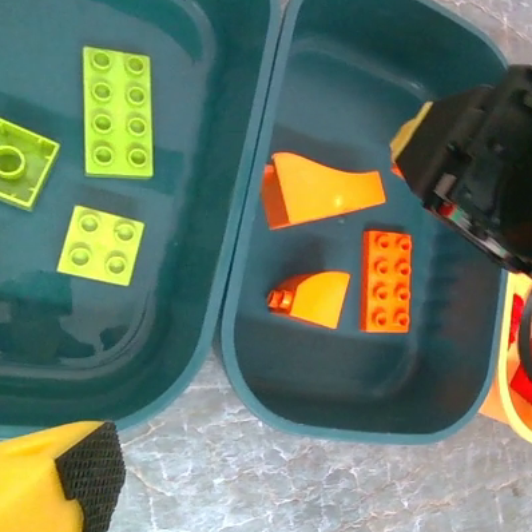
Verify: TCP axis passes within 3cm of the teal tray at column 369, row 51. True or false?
false
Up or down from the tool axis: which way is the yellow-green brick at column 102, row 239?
down
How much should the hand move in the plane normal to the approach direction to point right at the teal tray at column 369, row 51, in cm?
1.1cm to the right; 4.2cm up
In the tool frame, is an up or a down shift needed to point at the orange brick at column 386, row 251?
down
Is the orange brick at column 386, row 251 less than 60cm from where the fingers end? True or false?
true
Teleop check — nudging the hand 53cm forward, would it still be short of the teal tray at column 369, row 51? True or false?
false
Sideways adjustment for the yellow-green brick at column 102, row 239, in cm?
11.7cm to the left
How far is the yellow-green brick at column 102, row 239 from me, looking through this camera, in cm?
approx. 24.7cm
